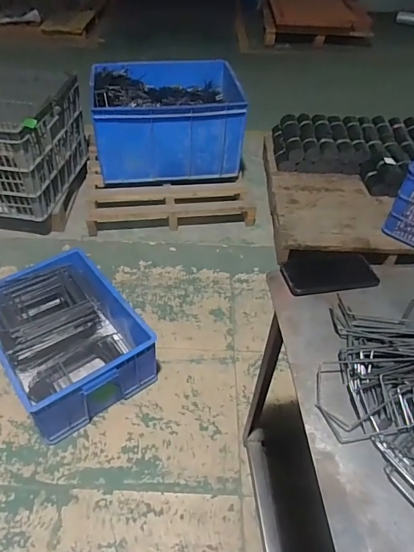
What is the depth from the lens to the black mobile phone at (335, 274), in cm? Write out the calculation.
Edges: (282, 276), (371, 266)
Real size parallel to the image plane ≈ 16.2 cm
Size in pixels = sqrt((371 - 282)^2 + (276 - 266)^2) = 90 px
Focal length ≈ 410 px
Depth = focal length * real size / size in pixels = 410 * 16.2 / 90 = 73.8 cm
